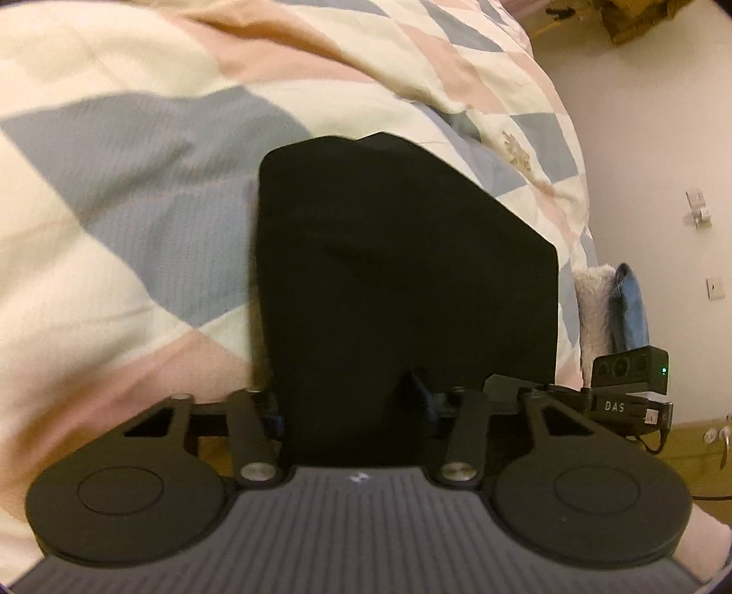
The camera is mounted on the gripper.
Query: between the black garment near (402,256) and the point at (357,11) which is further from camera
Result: The point at (357,11)
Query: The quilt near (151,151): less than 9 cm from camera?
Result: No
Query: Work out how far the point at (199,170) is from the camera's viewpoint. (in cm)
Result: 13.8 cm
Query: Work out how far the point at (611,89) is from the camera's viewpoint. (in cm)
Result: 115.9 cm
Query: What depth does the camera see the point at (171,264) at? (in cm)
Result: 12.3 cm
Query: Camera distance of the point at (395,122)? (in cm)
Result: 23.3 cm
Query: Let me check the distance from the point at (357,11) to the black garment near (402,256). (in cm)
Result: 26.7 cm
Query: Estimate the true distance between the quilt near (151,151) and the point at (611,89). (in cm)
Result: 198.3 cm
